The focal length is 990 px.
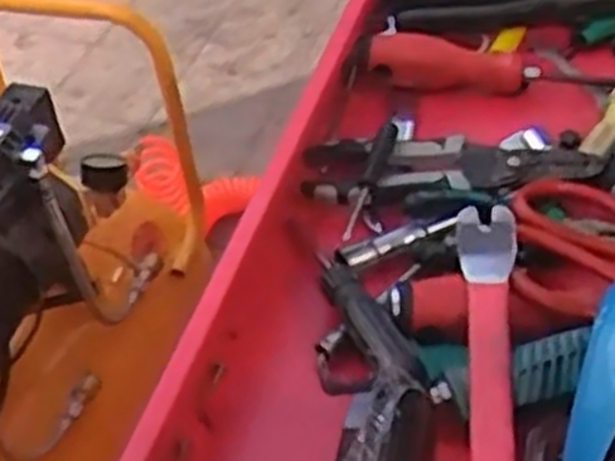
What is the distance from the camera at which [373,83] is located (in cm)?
66.2

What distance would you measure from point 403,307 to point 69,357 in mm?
651

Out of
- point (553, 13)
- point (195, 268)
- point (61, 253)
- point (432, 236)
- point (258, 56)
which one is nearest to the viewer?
point (432, 236)

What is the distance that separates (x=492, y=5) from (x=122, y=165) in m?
0.47

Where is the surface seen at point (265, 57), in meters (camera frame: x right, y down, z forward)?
(-0.077, -0.314, 1.793)

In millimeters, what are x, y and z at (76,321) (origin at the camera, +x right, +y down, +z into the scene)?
(-247, 98, 1070)

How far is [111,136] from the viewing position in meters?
1.71

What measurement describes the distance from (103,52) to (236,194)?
43.9 cm

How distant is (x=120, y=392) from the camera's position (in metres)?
1.00

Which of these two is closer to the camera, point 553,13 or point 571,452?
point 571,452

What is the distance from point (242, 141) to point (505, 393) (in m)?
1.23

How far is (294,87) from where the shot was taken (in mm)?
1687

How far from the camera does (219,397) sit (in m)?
0.52

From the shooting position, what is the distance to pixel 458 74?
0.65 metres

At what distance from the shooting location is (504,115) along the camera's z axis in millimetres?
650

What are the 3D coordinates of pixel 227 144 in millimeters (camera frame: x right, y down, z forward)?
(-134, -145, 1664)

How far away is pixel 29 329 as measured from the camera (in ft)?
3.29

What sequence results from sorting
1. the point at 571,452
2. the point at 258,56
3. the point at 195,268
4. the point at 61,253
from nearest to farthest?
the point at 571,452
the point at 61,253
the point at 195,268
the point at 258,56

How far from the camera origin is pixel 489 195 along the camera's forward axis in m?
0.57

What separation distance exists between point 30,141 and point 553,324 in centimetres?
53.5

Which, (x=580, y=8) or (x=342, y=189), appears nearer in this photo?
(x=342, y=189)

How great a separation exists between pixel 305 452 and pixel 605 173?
25.0 centimetres

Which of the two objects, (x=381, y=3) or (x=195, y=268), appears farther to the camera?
(x=195, y=268)
